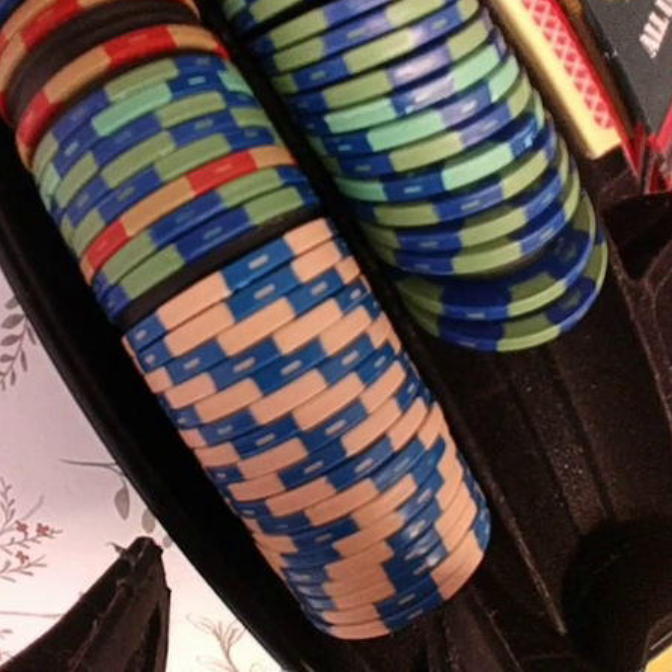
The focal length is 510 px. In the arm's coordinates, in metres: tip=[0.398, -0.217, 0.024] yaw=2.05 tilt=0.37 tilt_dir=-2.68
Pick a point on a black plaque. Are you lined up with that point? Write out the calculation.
Black plaque: at (654, 24)
Spot straight below the gripper: (297, 563)
Offset right in the image: about 0.073 m
Offset up in the image: about 0.108 m
Image right, in the arm's axes = (cos(yaw), sin(yaw)) = (cos(2.05), sin(2.05)) = (-0.461, 0.887)
Image up, in the arm's axes = (-sin(yaw), cos(yaw)) = (-0.887, -0.461)
Move = offset right * image right + offset up * image up = 0.073 * (-0.461, 0.887) + 0.108 * (-0.887, -0.461) = (-0.129, 0.015) m
Goal = tip + move = (0.398, -0.217) + (-0.129, 0.015) = (0.269, -0.202) m
Distance to move = sqrt((-0.129)^2 + 0.015^2) = 0.130 m
Lined up (within 0.02 m)? 0.130 >= 0.02, so no
